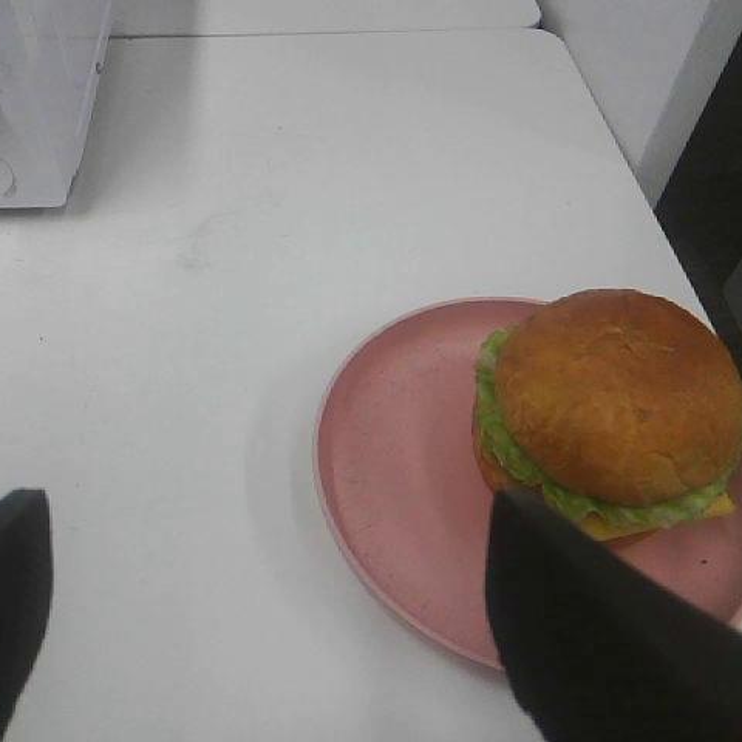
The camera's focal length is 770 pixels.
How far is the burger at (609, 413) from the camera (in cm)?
33.7
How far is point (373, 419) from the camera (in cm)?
41.2
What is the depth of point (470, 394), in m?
0.418
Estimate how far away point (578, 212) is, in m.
0.517
